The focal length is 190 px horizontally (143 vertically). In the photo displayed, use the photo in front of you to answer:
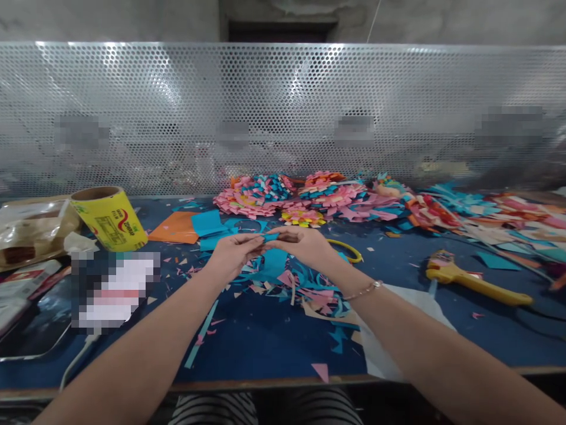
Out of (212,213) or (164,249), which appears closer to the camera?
(164,249)

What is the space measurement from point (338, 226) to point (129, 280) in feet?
1.629

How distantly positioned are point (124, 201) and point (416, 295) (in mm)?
539

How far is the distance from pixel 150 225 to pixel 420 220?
681 mm

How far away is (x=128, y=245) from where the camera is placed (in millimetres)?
327

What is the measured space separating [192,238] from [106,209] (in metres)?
0.191

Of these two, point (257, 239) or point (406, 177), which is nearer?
point (257, 239)

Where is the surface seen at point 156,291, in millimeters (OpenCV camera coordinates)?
(-204, 173, 270)

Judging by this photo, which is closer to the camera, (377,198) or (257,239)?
(257,239)

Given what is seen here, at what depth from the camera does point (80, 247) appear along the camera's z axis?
289mm

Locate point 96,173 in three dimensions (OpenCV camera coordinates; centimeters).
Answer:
(-86.2, -24.6, 71.6)

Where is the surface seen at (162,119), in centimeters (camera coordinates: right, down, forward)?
(-64.8, -67.1, 92.1)

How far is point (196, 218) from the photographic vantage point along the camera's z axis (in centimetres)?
43.4

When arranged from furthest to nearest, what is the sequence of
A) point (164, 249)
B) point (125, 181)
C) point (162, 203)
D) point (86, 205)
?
point (125, 181), point (162, 203), point (164, 249), point (86, 205)

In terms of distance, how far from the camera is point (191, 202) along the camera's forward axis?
0.583m

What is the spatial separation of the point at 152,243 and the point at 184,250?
8.7 centimetres

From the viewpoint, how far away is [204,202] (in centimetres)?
59.3

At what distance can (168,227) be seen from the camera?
1.435 ft

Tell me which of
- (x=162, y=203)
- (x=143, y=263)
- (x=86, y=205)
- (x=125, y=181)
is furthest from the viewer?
(x=125, y=181)

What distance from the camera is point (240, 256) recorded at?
0.913ft

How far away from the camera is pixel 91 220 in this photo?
26.2 cm

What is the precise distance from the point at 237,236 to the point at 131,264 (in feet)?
0.732

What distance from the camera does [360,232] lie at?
0.535 meters
